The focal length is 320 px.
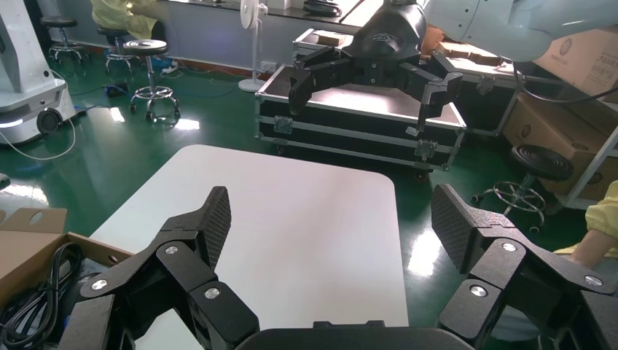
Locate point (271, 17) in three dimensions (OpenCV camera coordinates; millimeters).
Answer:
(-361, -1520, 2961)

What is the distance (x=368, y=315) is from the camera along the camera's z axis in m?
0.46

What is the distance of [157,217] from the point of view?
23.43 inches

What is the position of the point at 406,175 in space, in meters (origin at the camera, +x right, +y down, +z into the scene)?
(0.632, -0.025, 2.080)

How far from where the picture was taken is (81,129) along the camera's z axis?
2136 millimetres

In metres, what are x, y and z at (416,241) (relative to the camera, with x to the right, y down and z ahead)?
(0.543, 0.319, 1.614)

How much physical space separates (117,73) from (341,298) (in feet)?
11.07

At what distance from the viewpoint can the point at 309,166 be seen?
29.86 inches

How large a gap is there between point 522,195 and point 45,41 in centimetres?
441.1

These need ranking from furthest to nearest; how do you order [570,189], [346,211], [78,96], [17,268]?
[78,96] → [570,189] → [346,211] → [17,268]

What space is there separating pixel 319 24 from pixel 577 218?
246.9 centimetres

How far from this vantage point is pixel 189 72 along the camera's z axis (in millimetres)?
3262

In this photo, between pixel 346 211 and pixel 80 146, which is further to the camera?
pixel 80 146

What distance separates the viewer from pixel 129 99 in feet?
8.53

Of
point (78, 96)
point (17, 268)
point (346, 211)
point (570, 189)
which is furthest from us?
point (78, 96)

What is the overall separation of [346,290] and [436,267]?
1165 mm

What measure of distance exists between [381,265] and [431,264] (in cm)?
110.6

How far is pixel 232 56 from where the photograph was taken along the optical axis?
10.806 feet

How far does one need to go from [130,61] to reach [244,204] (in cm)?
331.9

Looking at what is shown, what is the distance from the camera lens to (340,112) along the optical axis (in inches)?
71.81

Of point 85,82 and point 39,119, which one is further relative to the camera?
point 85,82

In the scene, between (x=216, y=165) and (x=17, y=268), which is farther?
(x=216, y=165)

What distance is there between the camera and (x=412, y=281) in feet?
4.68
